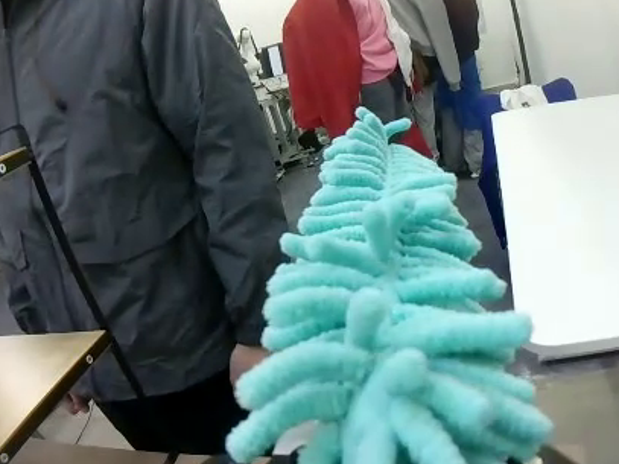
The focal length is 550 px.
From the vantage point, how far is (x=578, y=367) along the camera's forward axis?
1.58 meters

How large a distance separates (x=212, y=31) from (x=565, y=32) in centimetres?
311.4

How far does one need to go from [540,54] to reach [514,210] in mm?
2728

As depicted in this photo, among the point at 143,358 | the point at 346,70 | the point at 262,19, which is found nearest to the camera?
the point at 143,358

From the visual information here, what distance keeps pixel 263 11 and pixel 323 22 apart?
323.2cm

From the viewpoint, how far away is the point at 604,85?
3.07 meters

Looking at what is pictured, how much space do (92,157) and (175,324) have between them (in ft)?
0.75

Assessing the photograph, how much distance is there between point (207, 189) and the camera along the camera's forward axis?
627 mm

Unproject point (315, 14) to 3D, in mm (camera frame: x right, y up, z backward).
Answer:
(12, 878, -2098)

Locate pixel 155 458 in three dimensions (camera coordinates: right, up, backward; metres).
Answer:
(-0.170, -0.243, -0.544)

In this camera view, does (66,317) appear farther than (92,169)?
Yes

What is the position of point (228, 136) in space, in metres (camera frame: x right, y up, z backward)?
(-0.092, 0.108, -0.609)

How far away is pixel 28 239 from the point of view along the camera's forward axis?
0.68 m

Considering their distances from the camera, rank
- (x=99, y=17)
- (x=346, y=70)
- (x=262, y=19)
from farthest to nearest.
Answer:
(x=262, y=19) > (x=346, y=70) > (x=99, y=17)

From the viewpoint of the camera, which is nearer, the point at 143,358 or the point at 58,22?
the point at 58,22

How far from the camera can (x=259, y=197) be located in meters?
0.62

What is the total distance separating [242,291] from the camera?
640mm

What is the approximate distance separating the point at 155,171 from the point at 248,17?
4.89m

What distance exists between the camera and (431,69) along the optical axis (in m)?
3.01

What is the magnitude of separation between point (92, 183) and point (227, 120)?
17.4cm

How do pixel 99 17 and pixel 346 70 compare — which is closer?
pixel 99 17

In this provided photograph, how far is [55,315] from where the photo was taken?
0.72 meters

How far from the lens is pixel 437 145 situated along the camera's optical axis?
3.25 metres
